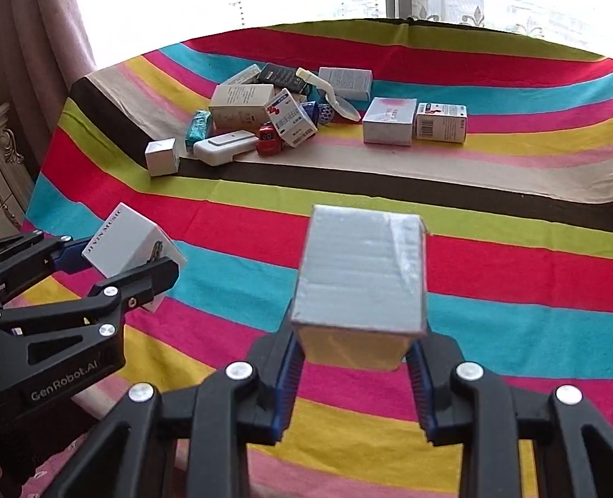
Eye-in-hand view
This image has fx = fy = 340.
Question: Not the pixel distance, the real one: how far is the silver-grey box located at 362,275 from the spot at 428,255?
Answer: 21.8 centimetres

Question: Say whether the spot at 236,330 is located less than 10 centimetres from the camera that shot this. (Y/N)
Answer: N

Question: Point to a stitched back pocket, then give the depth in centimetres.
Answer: no stitched back pocket in view

